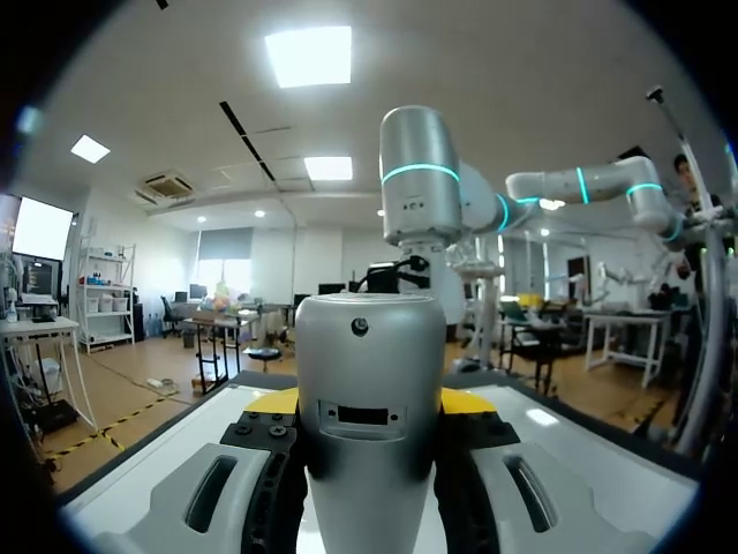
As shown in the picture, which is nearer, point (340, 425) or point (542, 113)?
point (340, 425)

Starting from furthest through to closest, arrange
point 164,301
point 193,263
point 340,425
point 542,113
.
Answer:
point 193,263 > point 164,301 > point 542,113 > point 340,425

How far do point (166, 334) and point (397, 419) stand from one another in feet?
19.325

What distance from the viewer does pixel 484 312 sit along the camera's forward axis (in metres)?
2.018

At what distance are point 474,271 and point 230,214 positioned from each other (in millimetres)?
4368

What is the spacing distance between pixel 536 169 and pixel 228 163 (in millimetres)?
4081

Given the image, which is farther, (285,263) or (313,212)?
(285,263)

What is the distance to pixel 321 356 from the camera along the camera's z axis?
0.229 feet

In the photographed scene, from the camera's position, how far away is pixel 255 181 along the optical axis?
10.262ft

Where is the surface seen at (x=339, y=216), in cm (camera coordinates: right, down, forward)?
(-68.3, -134.2, 459.5)

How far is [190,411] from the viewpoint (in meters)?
0.271

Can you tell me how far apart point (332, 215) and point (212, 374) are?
11.382 feet

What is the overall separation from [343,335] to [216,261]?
5509 millimetres

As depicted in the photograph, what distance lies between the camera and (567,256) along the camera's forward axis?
13.946 feet

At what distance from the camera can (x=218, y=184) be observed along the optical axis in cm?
298.4

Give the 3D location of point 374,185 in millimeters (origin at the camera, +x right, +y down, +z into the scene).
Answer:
(-8, -1535, 3530)

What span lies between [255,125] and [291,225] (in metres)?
3.012

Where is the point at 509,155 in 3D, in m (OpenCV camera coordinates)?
(1.634, -1.584, 2.339)

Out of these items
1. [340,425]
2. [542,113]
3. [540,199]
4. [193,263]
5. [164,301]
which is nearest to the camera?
[340,425]

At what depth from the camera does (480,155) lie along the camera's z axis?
2476 millimetres

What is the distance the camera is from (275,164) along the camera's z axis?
8.946ft

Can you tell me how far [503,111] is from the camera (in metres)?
1.622

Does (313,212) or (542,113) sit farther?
(313,212)
